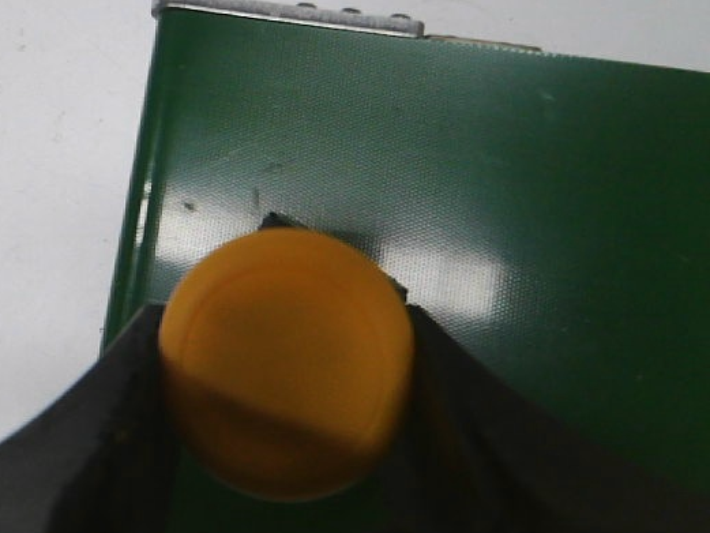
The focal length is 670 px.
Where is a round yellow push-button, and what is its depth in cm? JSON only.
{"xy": [288, 334], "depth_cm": 10.1}
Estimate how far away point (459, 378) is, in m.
0.09
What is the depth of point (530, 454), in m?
0.07
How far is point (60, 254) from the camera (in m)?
0.26
